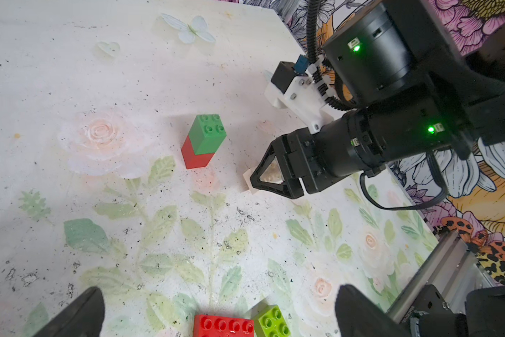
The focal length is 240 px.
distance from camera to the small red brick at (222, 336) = 9.8 in
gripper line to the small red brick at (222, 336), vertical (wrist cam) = down 6.8 in
